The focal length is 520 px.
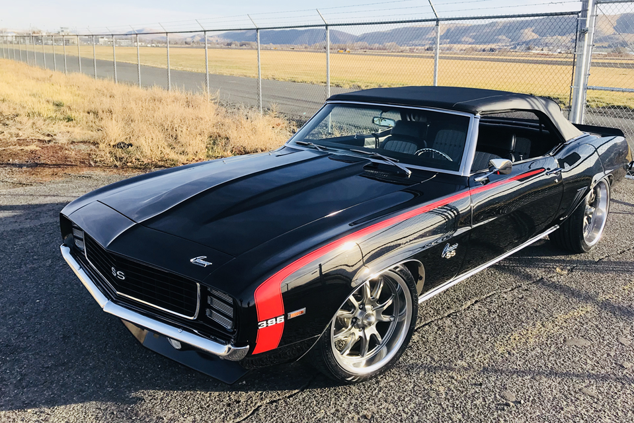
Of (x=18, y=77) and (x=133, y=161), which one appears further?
(x=18, y=77)

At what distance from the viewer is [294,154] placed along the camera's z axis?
13.4 feet

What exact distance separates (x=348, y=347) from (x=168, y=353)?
94cm

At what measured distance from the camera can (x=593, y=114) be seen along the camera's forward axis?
14226mm

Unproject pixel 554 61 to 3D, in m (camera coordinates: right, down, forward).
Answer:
(5.12, -3.25, 11.08)

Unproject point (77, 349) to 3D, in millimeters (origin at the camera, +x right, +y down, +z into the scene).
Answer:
(-1443, 831, 3120)

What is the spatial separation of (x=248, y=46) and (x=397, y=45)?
1399 cm

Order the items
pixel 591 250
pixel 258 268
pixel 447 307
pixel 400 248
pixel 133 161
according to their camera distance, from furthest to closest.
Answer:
pixel 133 161, pixel 591 250, pixel 447 307, pixel 400 248, pixel 258 268

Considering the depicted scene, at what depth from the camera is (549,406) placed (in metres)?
2.62

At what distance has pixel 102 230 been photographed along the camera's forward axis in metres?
2.89

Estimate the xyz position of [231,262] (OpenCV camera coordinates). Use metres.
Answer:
(-0.40, 0.24, 2.40)

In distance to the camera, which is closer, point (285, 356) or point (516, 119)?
point (285, 356)

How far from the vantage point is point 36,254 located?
458cm

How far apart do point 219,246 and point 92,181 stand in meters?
5.56

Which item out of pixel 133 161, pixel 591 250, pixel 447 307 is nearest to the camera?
pixel 447 307

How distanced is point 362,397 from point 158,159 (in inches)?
271

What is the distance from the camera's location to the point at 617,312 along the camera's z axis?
3.65 meters

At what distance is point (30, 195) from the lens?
21.6ft

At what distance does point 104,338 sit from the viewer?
3240mm

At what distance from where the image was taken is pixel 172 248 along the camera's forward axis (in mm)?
2568

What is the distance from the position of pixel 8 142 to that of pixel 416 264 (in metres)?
9.93

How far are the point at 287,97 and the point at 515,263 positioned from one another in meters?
14.8
